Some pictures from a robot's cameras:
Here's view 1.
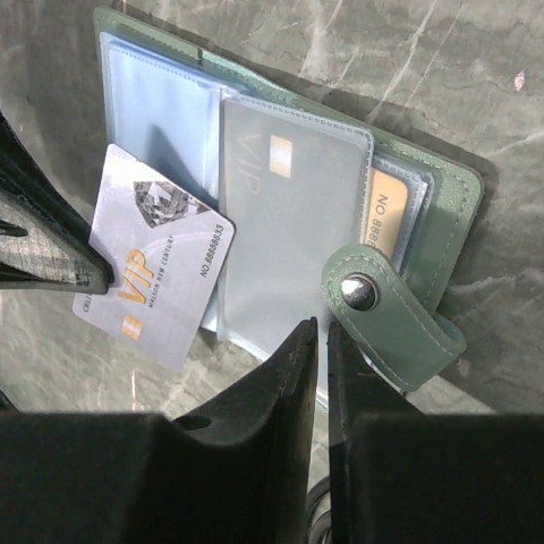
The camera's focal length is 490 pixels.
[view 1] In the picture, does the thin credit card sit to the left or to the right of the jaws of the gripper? left
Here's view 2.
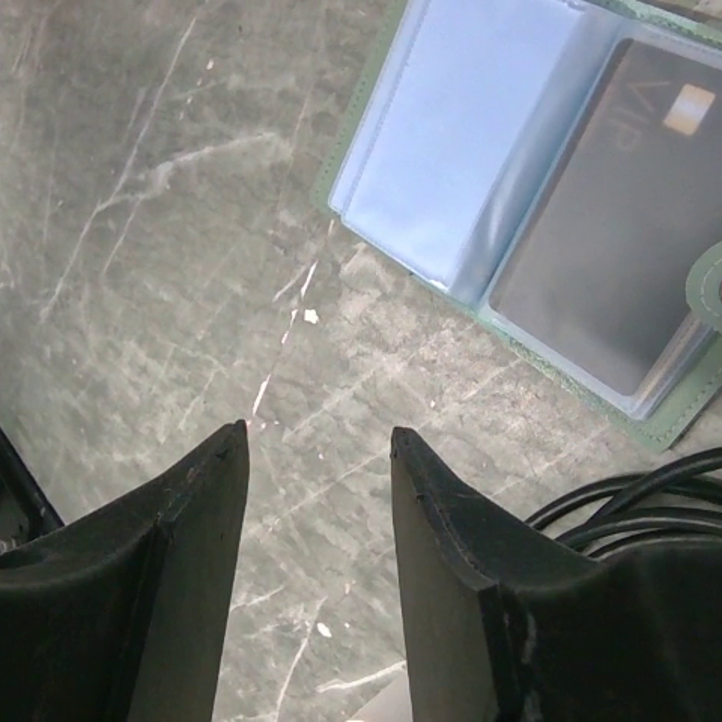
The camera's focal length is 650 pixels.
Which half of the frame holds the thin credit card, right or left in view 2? right
